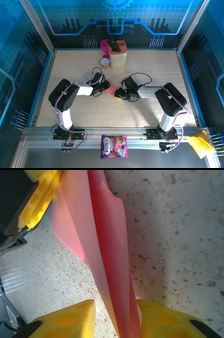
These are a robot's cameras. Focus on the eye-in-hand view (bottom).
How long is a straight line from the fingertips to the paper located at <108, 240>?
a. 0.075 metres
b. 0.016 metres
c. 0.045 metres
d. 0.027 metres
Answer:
c. 0.045 metres
